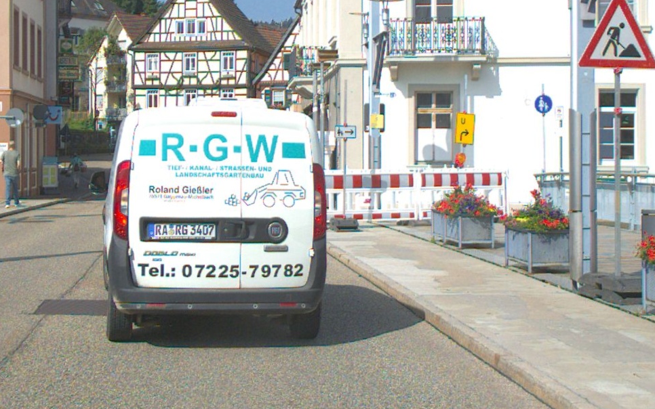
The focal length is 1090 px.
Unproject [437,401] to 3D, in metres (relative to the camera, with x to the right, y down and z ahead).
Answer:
(0.68, 1.17, 6.93)

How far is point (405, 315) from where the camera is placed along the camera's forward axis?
1052 cm

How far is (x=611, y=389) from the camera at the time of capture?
22.7 ft

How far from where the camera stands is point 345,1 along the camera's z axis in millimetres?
27592

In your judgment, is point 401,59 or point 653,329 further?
point 401,59

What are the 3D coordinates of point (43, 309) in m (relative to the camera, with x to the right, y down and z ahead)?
(-2.74, 0.97, 10.49)

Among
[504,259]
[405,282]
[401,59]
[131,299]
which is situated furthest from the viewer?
[401,59]

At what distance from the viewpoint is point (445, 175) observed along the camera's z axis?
22.4 metres

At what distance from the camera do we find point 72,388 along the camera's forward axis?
7161 millimetres

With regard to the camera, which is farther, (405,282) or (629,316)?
(405,282)

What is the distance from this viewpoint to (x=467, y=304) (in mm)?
10463

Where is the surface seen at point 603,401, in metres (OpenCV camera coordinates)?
(1.61, 1.10, 6.57)

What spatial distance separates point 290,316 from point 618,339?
8.29 ft

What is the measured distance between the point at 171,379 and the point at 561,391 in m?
2.61

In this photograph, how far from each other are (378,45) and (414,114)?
4979 millimetres

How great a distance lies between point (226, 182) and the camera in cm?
828

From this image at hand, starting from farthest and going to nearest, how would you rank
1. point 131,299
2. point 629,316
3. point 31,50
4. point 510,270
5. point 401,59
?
point 31,50, point 401,59, point 510,270, point 629,316, point 131,299

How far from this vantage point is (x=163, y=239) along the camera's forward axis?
829 cm

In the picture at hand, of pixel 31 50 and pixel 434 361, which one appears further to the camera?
pixel 31 50

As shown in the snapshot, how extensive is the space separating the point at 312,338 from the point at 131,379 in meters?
1.86

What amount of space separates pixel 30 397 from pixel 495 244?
10.6m

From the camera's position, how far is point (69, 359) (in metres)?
8.03

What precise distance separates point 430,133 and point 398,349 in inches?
765
